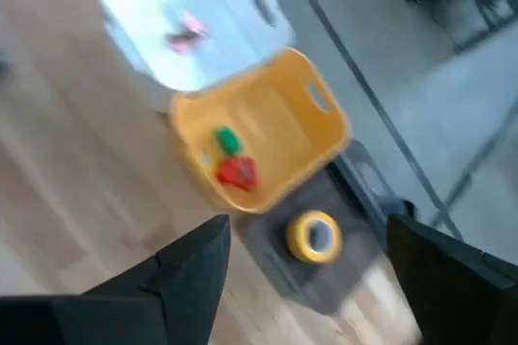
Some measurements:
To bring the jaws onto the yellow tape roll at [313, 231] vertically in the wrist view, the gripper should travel 5.8 in down.
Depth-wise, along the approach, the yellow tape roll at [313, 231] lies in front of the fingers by 9.4 in.
